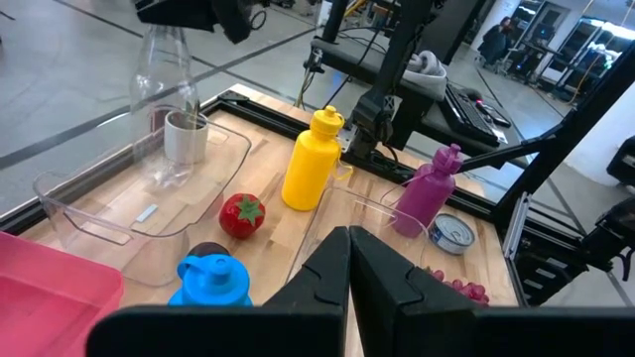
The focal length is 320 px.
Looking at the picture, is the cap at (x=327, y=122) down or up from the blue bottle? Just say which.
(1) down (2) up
(2)
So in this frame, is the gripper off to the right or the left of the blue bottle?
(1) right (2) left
(1)
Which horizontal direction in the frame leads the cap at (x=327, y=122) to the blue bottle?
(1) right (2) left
(2)
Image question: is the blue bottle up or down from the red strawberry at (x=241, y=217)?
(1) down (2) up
(1)
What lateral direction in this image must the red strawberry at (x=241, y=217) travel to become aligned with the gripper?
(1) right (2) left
(1)
